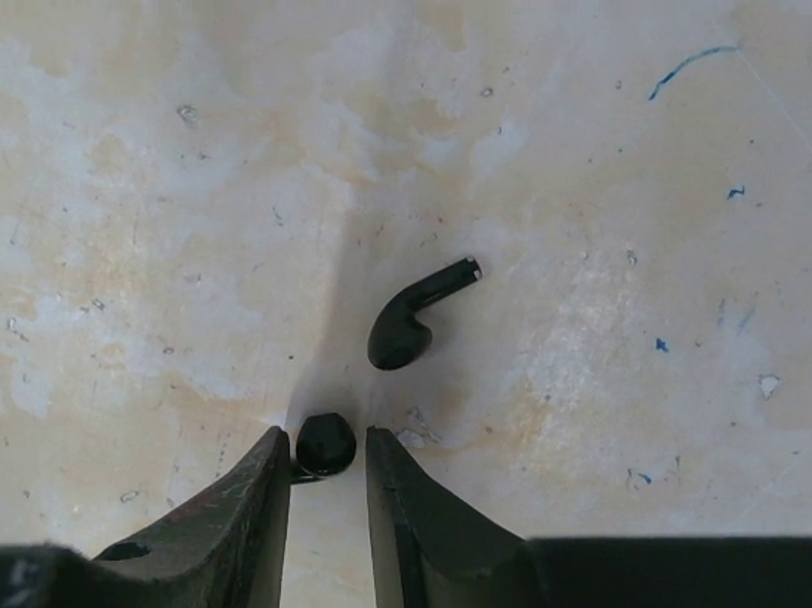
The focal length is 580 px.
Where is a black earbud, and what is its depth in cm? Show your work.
Pixel: (400, 338)
Edge pixels: (376, 367), (453, 264)
Span in pixels = sqrt((453 - 376)^2 + (367 - 264)^2) = 129 px
Physical span: about 2.9 cm
Depth = focal length * physical span / span in pixels = 580 * 2.9 / 129 = 13.0 cm
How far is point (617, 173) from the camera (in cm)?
12.4
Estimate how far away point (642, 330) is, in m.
0.13
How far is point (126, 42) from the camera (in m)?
0.13
